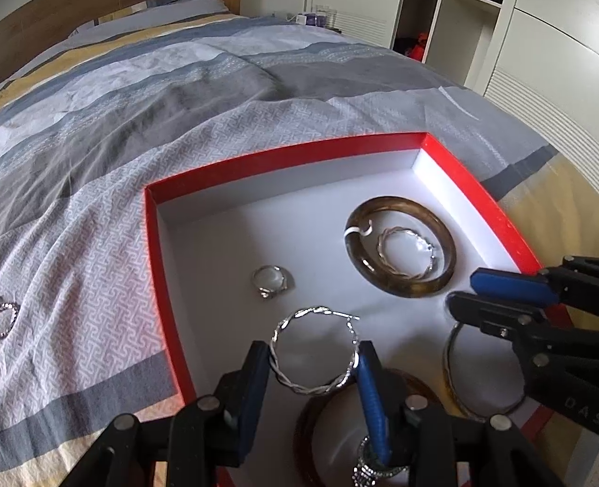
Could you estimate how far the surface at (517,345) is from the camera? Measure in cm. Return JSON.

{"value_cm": 9.4}

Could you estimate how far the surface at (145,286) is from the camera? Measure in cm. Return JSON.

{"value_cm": 14.8}

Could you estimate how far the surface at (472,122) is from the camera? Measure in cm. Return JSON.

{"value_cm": 31.0}

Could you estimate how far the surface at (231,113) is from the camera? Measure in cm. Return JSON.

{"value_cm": 24.0}

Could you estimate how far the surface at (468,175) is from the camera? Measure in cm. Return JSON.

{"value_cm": 17.6}

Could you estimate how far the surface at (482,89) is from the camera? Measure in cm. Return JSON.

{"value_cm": 87.9}

